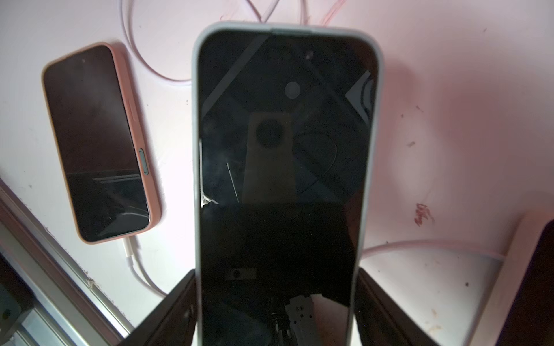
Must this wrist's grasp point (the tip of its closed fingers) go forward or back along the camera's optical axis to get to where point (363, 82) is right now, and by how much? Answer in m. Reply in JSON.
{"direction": "back", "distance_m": 0.018}

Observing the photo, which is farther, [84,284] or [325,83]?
[84,284]

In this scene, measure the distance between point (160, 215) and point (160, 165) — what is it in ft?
0.129

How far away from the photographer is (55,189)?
0.579 feet

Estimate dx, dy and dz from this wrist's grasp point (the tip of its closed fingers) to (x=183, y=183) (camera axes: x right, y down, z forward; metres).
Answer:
(-0.076, -0.039, 0.068)

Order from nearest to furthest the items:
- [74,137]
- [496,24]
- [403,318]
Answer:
1. [403,318]
2. [496,24]
3. [74,137]

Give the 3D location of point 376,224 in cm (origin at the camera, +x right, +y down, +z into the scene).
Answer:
(7.8, 3.9, 14.8)

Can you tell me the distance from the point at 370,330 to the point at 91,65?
9.70 inches

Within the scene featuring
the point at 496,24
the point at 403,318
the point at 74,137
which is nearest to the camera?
the point at 403,318

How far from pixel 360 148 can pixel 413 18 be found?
0.130 m

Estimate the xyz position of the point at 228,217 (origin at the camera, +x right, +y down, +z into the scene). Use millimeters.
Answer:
(-19, 19, 82)

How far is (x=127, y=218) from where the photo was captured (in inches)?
6.25

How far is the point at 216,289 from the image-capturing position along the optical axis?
0.279ft

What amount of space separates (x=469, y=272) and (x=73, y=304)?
1.101ft

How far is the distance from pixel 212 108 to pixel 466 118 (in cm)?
17.5

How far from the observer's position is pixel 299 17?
15.0cm

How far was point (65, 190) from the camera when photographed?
0.576 ft

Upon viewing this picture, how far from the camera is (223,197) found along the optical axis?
0.082 m

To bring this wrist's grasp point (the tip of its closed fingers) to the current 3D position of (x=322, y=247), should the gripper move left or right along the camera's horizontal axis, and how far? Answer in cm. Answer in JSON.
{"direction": "right", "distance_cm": 2.1}

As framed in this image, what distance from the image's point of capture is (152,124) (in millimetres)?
165

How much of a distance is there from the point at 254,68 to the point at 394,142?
121 mm

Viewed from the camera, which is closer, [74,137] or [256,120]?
[256,120]

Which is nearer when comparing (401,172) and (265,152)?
(265,152)

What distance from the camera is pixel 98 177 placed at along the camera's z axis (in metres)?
0.160

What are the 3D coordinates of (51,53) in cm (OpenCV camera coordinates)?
(-19.8, -9.6, 17.3)

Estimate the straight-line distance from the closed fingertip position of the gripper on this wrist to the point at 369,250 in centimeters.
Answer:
9.0

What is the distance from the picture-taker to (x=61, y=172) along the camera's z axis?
17.5 cm
